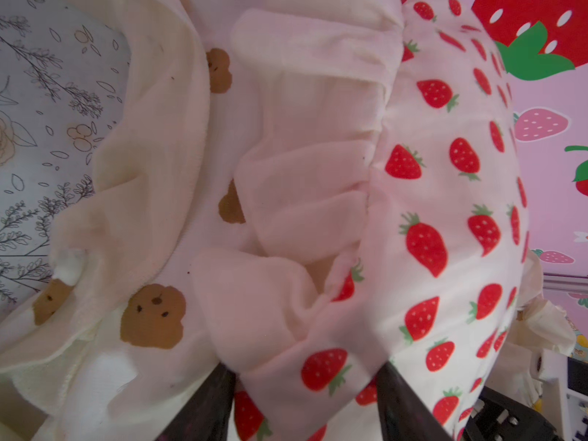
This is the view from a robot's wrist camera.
- the surface at (580, 246) rearward offset from the surface at (420, 375) (cm): 44.7
- more distant of the surface at (143, 234) / the surface at (472, 164): surface at (143, 234)
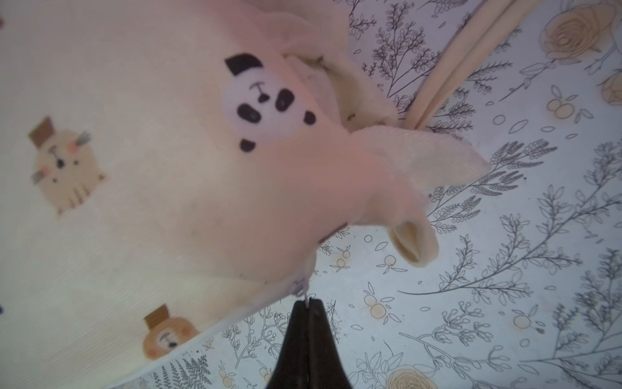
- more distant of the surface at (365, 275) / the surface at (57, 300): surface at (365, 275)
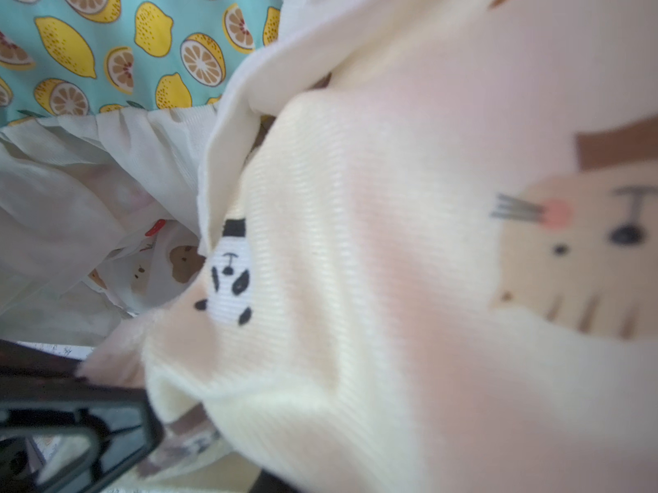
- more distant of the surface at (70, 183) / the surface at (47, 109): surface at (70, 183)
